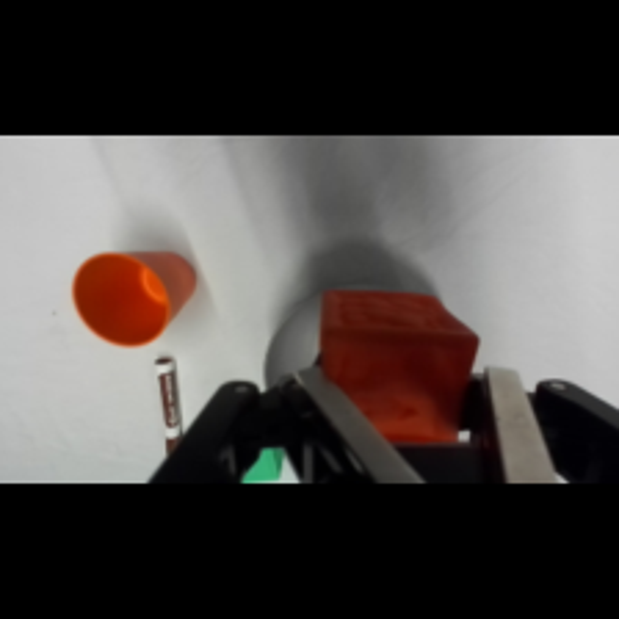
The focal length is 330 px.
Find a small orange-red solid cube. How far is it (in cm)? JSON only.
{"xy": [402, 360], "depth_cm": 11.2}
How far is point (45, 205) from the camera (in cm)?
32.5
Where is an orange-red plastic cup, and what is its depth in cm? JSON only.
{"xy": [125, 299], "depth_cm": 31.5}
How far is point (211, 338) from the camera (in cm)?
35.6
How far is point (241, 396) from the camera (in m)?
0.11
